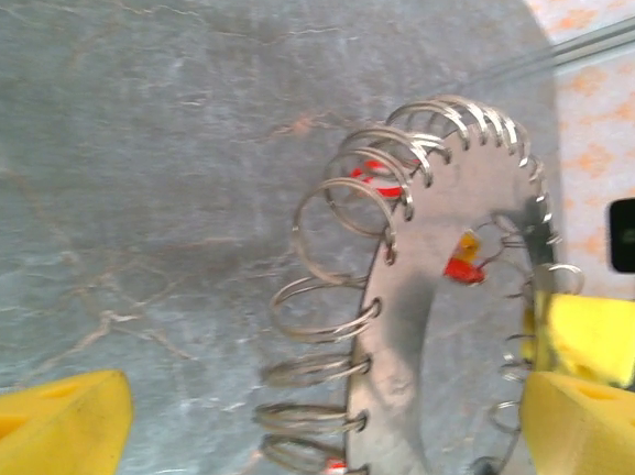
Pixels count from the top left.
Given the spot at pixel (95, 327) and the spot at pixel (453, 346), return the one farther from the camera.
the spot at pixel (453, 346)
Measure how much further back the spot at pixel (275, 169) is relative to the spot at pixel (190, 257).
4.2 centimetres
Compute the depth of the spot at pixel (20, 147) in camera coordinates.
15.5 centimetres
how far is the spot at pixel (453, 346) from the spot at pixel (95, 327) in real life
29.6 centimetres
